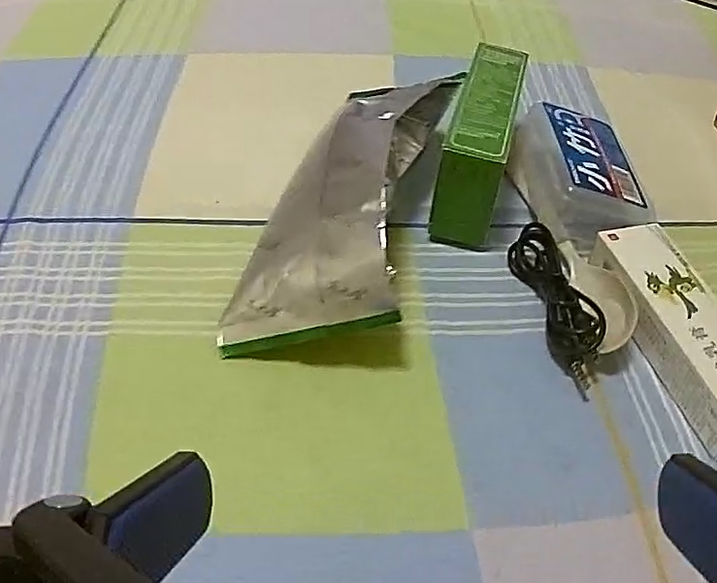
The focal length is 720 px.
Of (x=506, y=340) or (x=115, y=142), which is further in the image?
(x=115, y=142)

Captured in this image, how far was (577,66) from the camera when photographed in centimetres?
51.0

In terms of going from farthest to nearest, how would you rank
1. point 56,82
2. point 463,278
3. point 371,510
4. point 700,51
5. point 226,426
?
1. point 700,51
2. point 56,82
3. point 463,278
4. point 226,426
5. point 371,510

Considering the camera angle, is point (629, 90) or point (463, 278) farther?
point (629, 90)

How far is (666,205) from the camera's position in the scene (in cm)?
40.4

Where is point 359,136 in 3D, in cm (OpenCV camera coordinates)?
(0.0, -7.0, 32.4)

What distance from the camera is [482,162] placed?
33.0 cm

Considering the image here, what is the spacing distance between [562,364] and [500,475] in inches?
2.67

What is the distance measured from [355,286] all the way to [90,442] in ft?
0.414

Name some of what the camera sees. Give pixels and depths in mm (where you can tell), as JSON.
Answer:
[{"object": "silver foil pouch", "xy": [325, 230], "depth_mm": 302}, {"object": "coiled black cable", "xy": [551, 288]}, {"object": "small white dish", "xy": [611, 319], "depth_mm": 321}, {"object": "white tube carton", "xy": [703, 336], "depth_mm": 298}, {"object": "blue-labelled clear pack", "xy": [586, 161]}, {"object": "green box", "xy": [480, 144], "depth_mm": 335}]

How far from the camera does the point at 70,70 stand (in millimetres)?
463

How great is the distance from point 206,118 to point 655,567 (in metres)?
0.349

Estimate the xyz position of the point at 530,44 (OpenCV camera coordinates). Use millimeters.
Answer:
(129, -191, 525)

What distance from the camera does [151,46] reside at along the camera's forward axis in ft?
1.604

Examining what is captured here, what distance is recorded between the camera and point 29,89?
44.5 centimetres

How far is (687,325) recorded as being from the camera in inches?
11.96

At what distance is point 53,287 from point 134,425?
0.093 metres

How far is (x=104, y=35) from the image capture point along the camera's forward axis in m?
0.497
